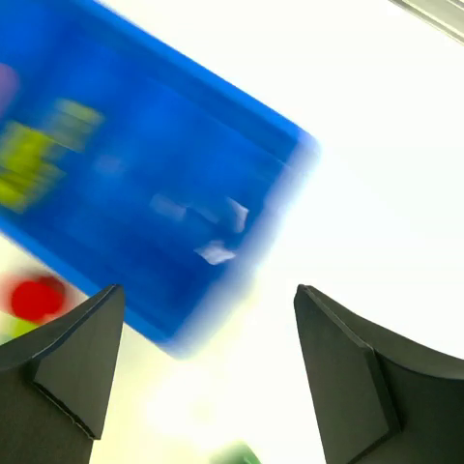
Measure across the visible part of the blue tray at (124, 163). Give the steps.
Actual size: about 19.0 cm
Edge pixels: (18, 243), (147, 35)
Size in the image = sqrt((147 - 18)^2 + (243 - 35)^2) = 245 px
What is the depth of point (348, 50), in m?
0.366
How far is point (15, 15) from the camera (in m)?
0.380
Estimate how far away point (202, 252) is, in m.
0.368
